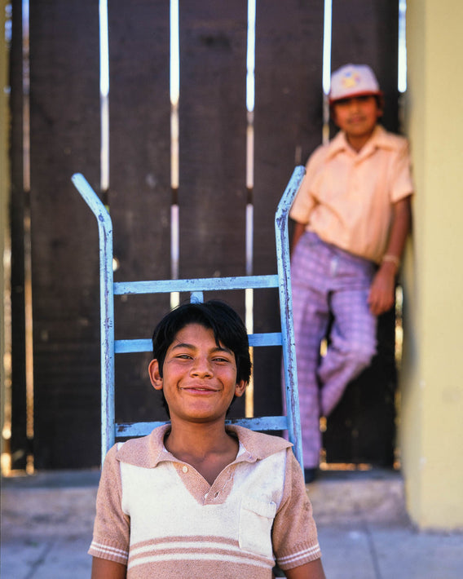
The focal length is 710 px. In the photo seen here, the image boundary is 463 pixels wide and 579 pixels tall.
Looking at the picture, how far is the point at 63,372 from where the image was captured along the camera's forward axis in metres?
3.42

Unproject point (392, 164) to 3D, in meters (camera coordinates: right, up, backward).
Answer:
(0.70, 0.55, -3.12)

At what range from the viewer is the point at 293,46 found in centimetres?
338

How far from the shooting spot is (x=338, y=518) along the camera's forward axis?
3.20 m

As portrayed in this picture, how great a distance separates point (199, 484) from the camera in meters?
1.73

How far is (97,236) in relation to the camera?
3.43m

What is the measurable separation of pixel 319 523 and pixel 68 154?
81.6 inches

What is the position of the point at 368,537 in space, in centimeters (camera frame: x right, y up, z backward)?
(59, -107, -307)

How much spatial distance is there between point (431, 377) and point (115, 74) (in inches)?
79.0

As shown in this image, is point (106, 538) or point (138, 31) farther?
point (138, 31)

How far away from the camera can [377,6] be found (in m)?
3.36

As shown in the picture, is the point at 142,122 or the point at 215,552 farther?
the point at 142,122

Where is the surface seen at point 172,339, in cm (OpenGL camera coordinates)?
(-15, -13, -186)

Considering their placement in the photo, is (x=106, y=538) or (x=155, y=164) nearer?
(x=106, y=538)

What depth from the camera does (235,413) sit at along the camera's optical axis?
345 cm

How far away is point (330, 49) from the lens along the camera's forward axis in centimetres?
338

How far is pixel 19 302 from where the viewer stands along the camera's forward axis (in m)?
3.42

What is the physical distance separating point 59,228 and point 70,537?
4.65 ft

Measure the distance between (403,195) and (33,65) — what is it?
183 centimetres

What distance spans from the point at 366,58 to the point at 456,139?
2.33 feet

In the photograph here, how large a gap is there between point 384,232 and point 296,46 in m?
1.00
